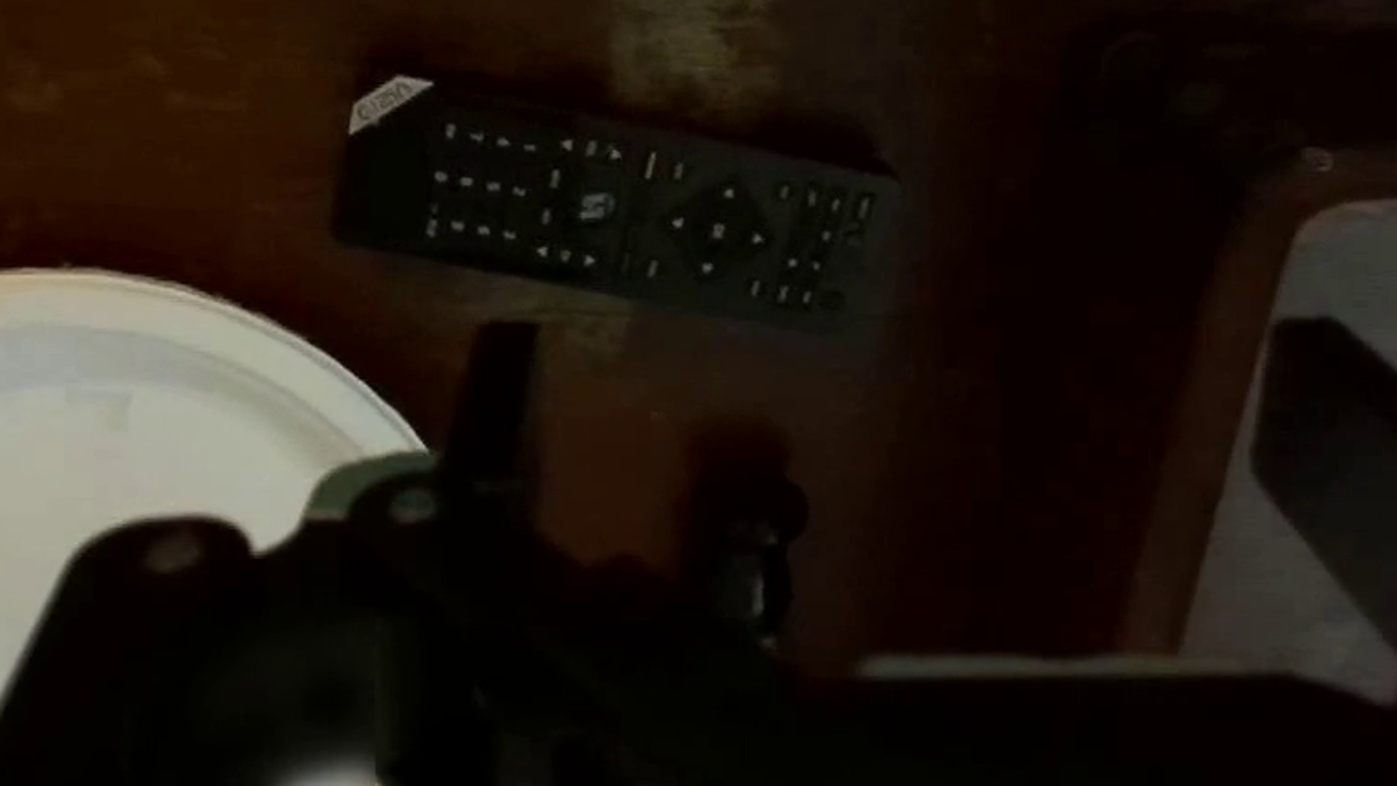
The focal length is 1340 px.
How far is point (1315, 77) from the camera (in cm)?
36.3
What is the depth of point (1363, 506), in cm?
13.9
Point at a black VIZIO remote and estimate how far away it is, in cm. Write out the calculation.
Location: (491, 185)
Edges: (346, 153), (882, 258)
Apparent span = √((882 − 346)² + (258 − 153)²) = 546 px
True span ≈ 16.1 cm
Distance = focal length × true span ÷ apparent span = 1340 × 16.1 ÷ 546 = 39.5 cm
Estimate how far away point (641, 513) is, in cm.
46.8
